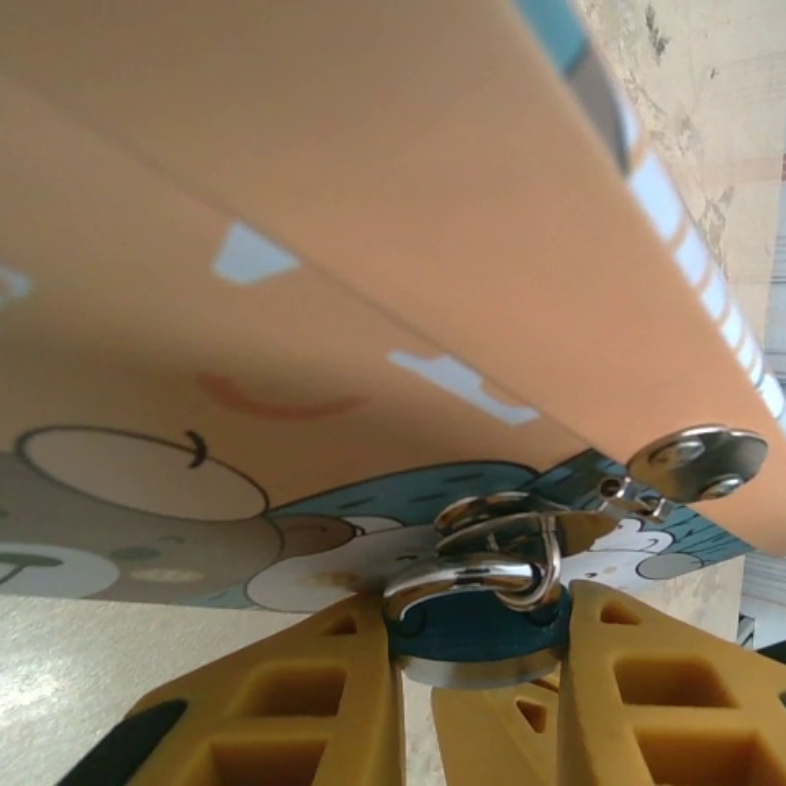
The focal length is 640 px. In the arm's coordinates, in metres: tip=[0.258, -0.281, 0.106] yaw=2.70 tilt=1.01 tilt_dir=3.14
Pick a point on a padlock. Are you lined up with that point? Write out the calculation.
Padlock: pixel (478, 609)
Where the gripper would land if lowered vertically: (151, 517)
Error right in the image ≈ -0.010 m, ignoring height (the point only appears right of the landing spot because of the viewpoint)
Error up in the image ≈ 0.006 m, ignoring height (the point only appears below the landing spot because of the viewpoint)
Image right, in the arm's axes = (cos(yaw), sin(yaw)) = (cos(2.70), sin(2.70)) = (-0.904, 0.427)
Image up, in the arm's axes = (-sin(yaw), cos(yaw)) = (-0.427, -0.904)
Move = error right × image right + error up × image up = -0.010 × (-0.904, 0.427) + 0.006 × (-0.427, -0.904) = (0.006, -0.010) m
Goal = tip + move = (0.258, -0.281) + (0.006, -0.010) = (0.264, -0.291) m
Distance to move = √(0.006² + (-0.010)²) = 0.012 m
Lined up (within 0.02 m)? 0.012 < 0.02, so yes
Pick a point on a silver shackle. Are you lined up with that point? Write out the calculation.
Silver shackle: pixel (474, 562)
Where the gripper would land if lowered vertically: (151, 517)
Error right in the image ≈ -0.014 m, ignoring height (the point only appears right of the landing spot because of the viewpoint)
Error up in the image ≈ 0.015 m, ignoring height (the point only appears below the landing spot because of the viewpoint)
Image right, in the arm's axes = (cos(yaw), sin(yaw)) = (cos(2.70), sin(2.70)) = (-0.904, 0.427)
Image up, in the arm's axes = (-sin(yaw), cos(yaw)) = (-0.427, -0.904)
Move = error right × image right + error up × image up = -0.014 × (-0.904, 0.427) + 0.015 × (-0.427, -0.904) = (0.006, -0.020) m
Goal = tip + move = (0.258, -0.281) + (0.006, -0.020) = (0.264, -0.301) m
Distance to move = √(0.006² + (-0.020)²) = 0.021 m
Lined up (within 0.02 m)? 0.021 ≥ 0.02, so no
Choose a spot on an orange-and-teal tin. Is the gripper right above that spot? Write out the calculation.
Orange-and-teal tin: pixel (280, 180)
Where the gripper would land if lowered vertically: (151, 517)
Error right in the image ≈ -0.051 m, ignoring height (the point only appears right of the landing spot because of the viewpoint)
Error up in the image ≈ 0.050 m
Image right, in the arm's axes = (cos(yaw), sin(yaw)) = (cos(2.70), sin(2.70)) = (-0.904, 0.427)
Image up, in the arm's axes = (-sin(yaw), cos(yaw)) = (-0.427, -0.904)
Move = error right × image right + error up × image up = -0.051 × (-0.904, 0.427) + 0.050 × (-0.427, -0.904) = (0.025, -0.067) m
Goal = tip + move = (0.258, -0.281) + (0.025, -0.067) = (0.283, -0.348) m
Distance to move = √(0.025² + (-0.067)²) = 0.072 m
Lined up (within 0.02 m)? 0.072 ≥ 0.02, so no
